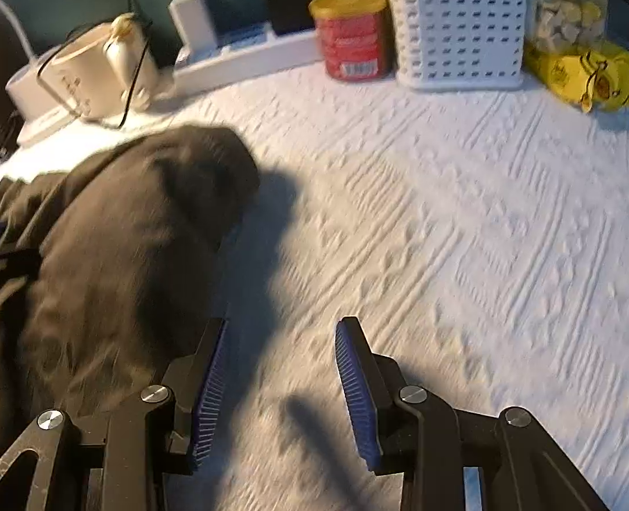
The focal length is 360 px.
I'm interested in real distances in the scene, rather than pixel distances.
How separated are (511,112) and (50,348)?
29.6 cm

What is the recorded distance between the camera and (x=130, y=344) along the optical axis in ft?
0.390

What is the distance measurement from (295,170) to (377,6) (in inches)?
5.20

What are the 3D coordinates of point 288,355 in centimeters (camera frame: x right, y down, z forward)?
(-1.0, 4.1, 14.4)

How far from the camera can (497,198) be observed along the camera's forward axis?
0.544 feet

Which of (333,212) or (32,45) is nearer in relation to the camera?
(333,212)

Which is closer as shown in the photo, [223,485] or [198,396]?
[198,396]

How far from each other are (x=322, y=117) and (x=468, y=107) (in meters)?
0.100

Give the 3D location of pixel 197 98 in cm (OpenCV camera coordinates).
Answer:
(-9.9, -13.4, 27.3)

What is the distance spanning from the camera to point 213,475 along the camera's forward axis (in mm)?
119

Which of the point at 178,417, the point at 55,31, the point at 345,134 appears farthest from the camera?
the point at 55,31

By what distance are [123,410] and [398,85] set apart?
254mm

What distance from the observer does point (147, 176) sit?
0.142 metres

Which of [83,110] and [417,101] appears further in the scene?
[83,110]

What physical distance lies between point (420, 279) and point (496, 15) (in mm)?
177

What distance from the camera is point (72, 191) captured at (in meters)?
0.166

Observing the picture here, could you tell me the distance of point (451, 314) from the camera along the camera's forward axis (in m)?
0.140

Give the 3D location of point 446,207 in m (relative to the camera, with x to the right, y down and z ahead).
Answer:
(0.066, -0.023, 0.169)

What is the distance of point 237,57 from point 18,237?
21.8 cm

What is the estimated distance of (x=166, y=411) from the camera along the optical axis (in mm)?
74

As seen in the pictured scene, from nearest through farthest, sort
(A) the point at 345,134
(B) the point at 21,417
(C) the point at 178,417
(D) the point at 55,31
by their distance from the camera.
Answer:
(C) the point at 178,417 < (B) the point at 21,417 < (A) the point at 345,134 < (D) the point at 55,31

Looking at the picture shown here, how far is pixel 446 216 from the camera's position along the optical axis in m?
0.166

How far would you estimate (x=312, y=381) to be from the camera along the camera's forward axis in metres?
0.136
